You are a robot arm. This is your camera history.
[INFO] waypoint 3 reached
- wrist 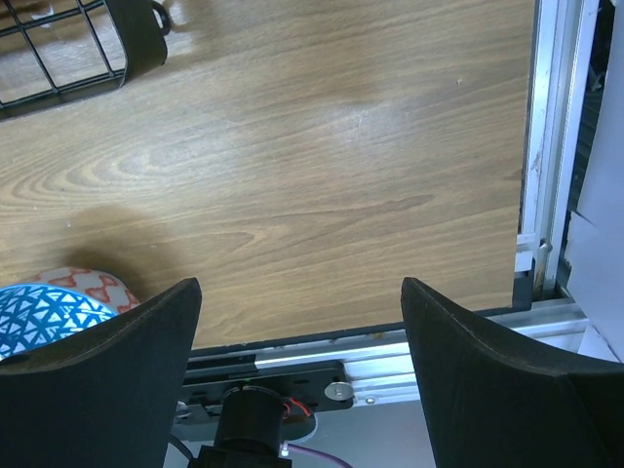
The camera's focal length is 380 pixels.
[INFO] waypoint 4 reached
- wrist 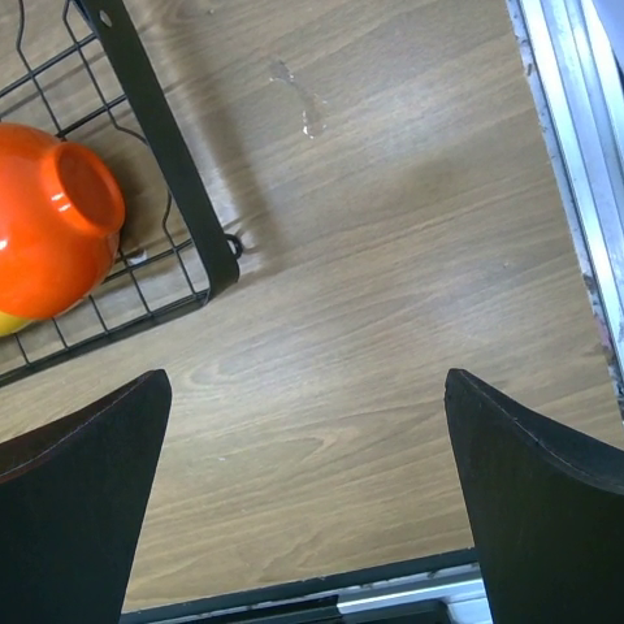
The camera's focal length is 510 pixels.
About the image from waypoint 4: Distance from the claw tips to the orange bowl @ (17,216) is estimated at nineteen centimetres.
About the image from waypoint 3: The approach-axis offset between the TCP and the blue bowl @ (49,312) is seven centimetres.
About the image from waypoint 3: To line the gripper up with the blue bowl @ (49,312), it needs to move twenty-one centimetres left.
